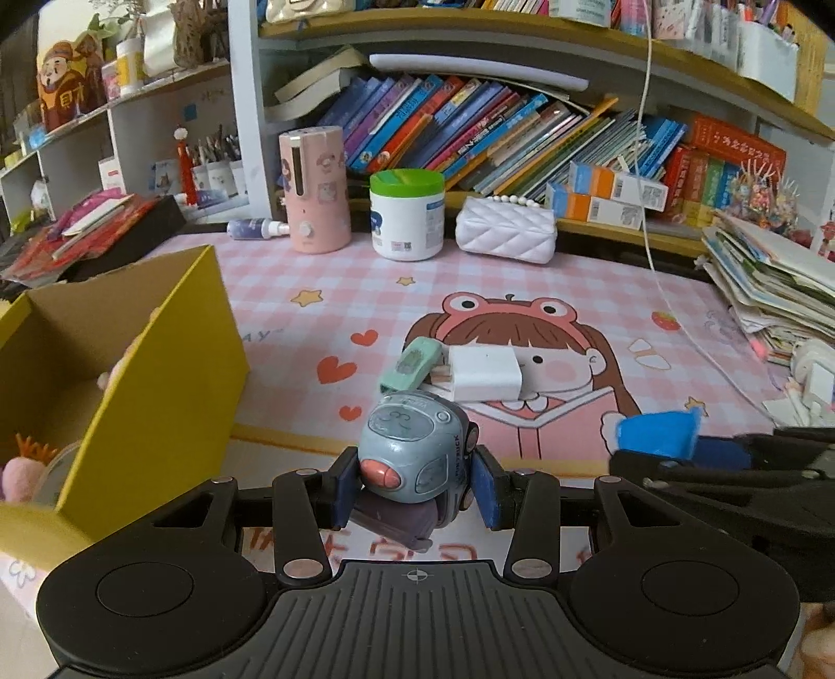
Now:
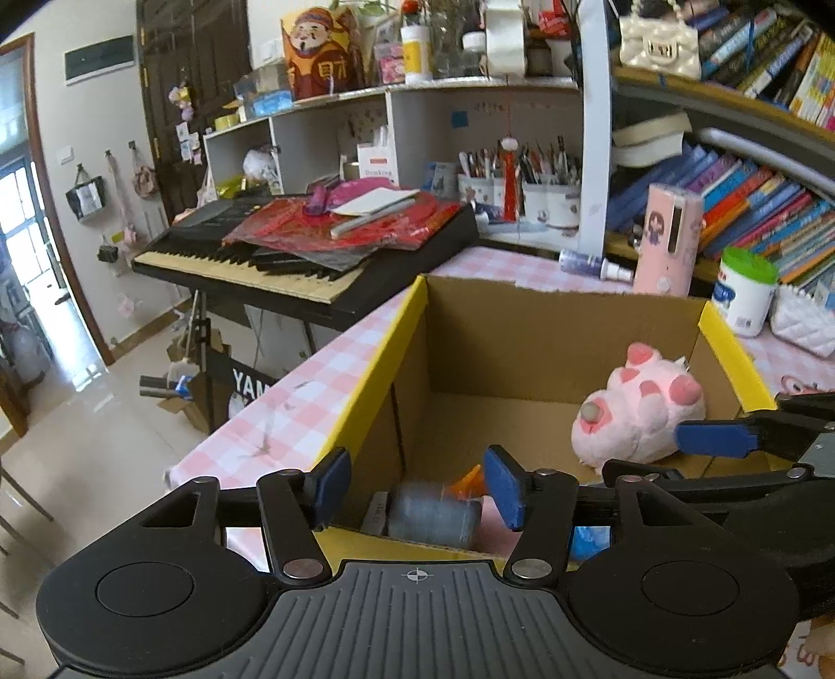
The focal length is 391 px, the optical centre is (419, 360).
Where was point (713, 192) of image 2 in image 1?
[390, 119]
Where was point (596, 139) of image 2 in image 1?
[244, 105]
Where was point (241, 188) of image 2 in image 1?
[30, 220]
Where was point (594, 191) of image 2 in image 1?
[252, 156]
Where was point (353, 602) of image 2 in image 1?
on the gripper
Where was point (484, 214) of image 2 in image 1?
[194, 201]
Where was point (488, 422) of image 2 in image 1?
[87, 399]
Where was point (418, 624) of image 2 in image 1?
on the gripper
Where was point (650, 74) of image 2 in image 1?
[293, 23]
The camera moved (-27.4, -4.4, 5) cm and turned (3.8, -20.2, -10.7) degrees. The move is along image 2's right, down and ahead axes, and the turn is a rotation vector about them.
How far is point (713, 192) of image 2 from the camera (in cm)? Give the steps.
Match in image 1: (390, 119)
Lens distortion: too large to triangulate
Depth: about 45.7 cm
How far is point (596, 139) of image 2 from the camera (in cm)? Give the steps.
Match in image 1: (244, 105)
Lens distortion: too large to triangulate
Depth: about 46.1 cm
